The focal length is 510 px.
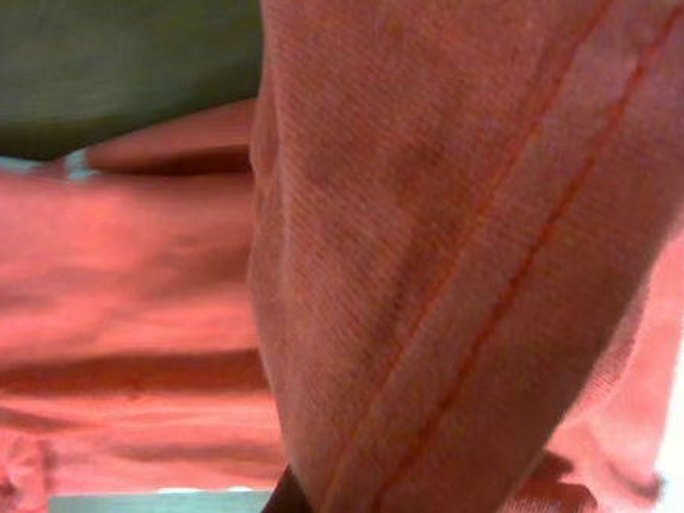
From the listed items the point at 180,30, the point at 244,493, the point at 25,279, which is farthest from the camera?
the point at 244,493

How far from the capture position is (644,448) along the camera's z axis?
0.570 feet

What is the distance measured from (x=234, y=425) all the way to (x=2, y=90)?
0.15 m

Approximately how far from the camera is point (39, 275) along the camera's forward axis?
0.19 metres

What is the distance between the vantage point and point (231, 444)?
0.22 m

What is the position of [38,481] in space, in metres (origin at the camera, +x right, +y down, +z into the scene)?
(-0.146, 0.109, 0.248)

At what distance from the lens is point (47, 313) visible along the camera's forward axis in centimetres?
19.8

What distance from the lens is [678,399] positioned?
0.17 m

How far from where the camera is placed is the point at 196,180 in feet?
0.54

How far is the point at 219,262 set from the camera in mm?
175

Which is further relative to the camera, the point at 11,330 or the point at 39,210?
the point at 11,330

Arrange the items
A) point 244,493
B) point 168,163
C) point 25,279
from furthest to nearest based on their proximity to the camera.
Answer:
point 244,493 > point 25,279 > point 168,163

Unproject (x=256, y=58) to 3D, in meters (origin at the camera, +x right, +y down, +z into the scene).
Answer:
(-0.024, -0.056, 0.143)

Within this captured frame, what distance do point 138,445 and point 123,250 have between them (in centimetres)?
10.0

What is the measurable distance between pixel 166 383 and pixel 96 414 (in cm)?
3.9

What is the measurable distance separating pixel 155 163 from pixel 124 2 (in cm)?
4.7

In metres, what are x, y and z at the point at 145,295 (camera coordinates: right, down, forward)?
(-0.072, 0.014, 0.187)

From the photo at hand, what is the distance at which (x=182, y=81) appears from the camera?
0.495 ft

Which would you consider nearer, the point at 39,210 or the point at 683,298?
the point at 683,298

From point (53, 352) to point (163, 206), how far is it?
0.290 ft

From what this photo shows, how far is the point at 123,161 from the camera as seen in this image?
0.17 m

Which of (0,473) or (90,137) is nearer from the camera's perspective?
(90,137)

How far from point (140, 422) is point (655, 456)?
20.3cm
